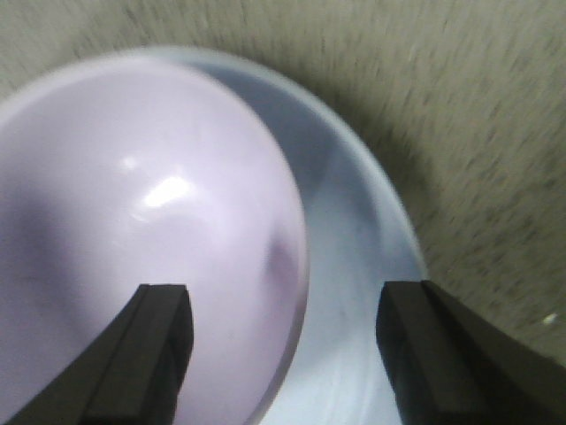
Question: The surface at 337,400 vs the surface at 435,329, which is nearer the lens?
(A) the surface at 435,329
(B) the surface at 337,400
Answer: (A) the surface at 435,329

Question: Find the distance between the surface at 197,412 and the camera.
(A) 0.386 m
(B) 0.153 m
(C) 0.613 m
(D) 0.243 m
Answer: (B) 0.153 m

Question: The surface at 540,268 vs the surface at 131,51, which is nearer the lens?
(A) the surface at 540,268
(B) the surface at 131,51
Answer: (A) the surface at 540,268

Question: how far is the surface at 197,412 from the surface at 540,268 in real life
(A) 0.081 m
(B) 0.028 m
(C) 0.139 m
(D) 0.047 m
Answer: (C) 0.139 m

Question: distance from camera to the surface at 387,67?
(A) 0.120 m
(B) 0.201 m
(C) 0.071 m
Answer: (B) 0.201 m

